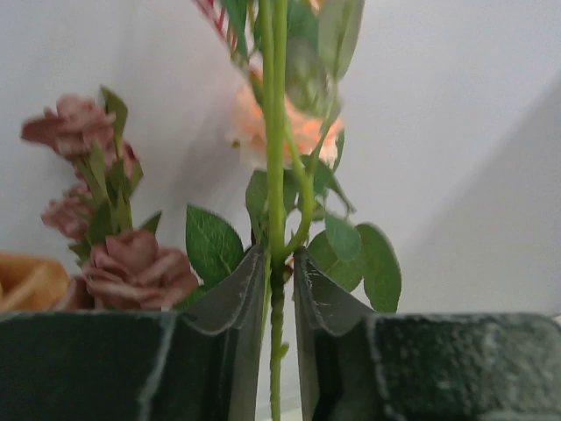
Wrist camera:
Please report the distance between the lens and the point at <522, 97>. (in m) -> 0.450 metres.
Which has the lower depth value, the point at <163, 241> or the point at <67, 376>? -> The point at <67, 376>.
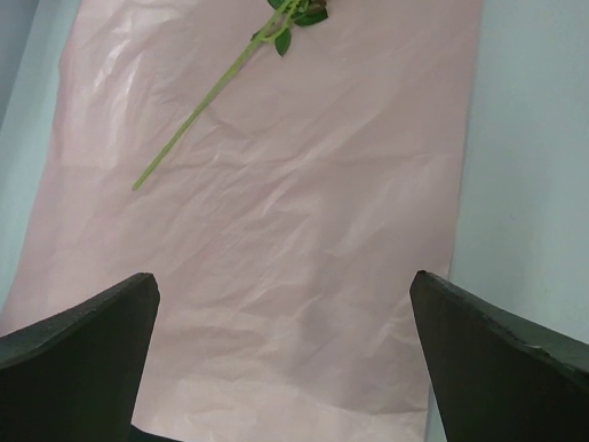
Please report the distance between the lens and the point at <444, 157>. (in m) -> 0.332 metres.
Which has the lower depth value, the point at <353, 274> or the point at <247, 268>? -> The point at <353, 274>.
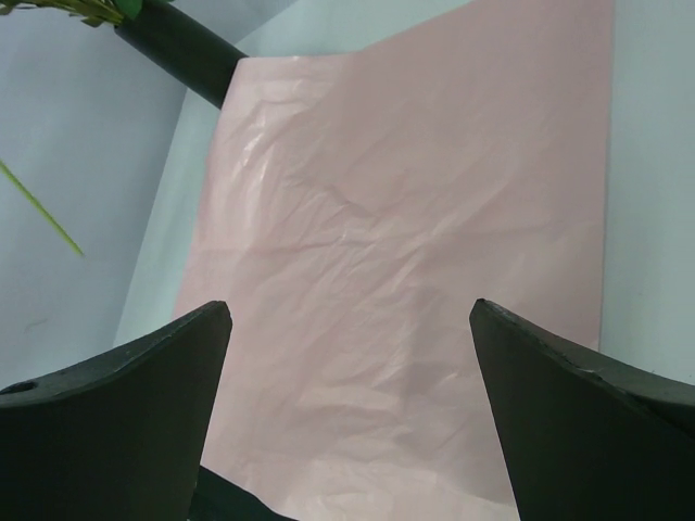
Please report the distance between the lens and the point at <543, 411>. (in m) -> 0.095 metres.
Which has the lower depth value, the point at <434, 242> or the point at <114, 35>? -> The point at <434, 242>.
